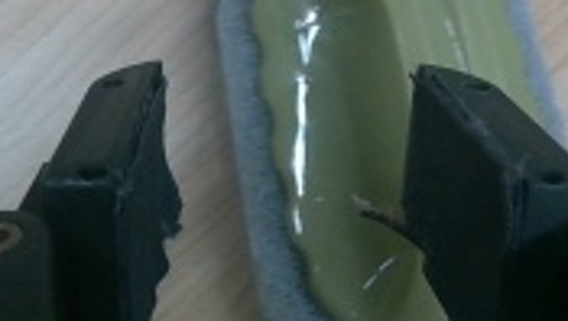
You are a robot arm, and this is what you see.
Of the spot at <254, 286> and the spot at <154, 121>, the more remote from the camera is the spot at <254, 286>.
Measured in 3D, the distance from the spot at <108, 251> to the spot at <154, 121> is 2.4 centimeters.
The spot at <183, 102> and the spot at <339, 186> differ in depth, and the closer of them is the spot at <339, 186>.
Of the spot at <108, 251> and the spot at <355, 160>, the more remote from the camera is the spot at <355, 160>.
The spot at <478, 89> appears at a camera distance of 9.8 centimeters.
